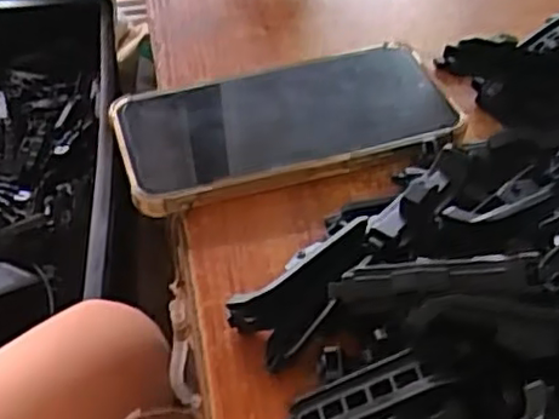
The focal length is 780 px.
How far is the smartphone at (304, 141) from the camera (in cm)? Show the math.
Edges: (124, 169), (441, 91)
Actual size across the line of sight ~ 16.6 cm
Size in the image = sqrt((441 - 124)**2 + (169 - 91)**2) = 326 px
Depth = focal length * actual size / size in the image = 780 * 16.6 / 326 = 39.7 cm
